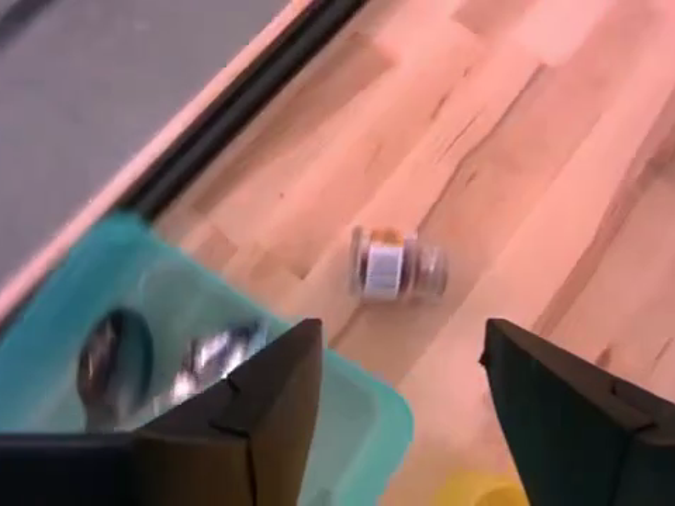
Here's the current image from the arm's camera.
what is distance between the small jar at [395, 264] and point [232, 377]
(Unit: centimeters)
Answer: 18.1
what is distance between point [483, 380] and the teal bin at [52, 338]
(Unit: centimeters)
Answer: 25.8
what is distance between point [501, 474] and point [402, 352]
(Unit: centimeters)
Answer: 9.2
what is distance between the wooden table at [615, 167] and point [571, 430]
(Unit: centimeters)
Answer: 29.3
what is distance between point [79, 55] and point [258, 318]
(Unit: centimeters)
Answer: 124.9
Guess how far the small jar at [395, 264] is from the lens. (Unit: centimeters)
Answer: 24.9
